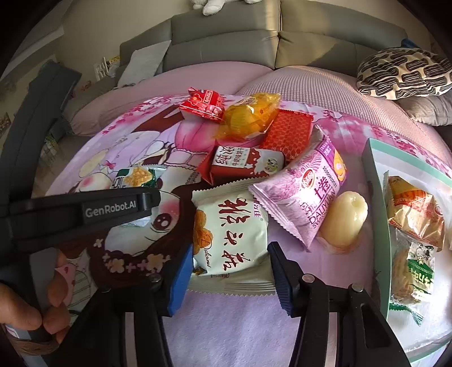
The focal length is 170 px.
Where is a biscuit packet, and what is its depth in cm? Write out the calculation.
Location: (229, 231)
Edges: (193, 227), (267, 225)
Span in the image = sqrt((267 - 193)^2 + (227 - 225)^2) = 74 px
Real span: about 4.9 cm
Depth = focal length * real span / span in the image = 170 * 4.9 / 74 = 11.3 cm
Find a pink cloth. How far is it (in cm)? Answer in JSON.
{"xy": [333, 91], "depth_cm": 30.7}
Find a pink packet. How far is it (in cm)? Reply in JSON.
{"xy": [299, 195], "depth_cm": 10.6}
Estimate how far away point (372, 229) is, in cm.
11.6
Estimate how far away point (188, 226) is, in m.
0.146
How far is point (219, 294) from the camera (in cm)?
10.9
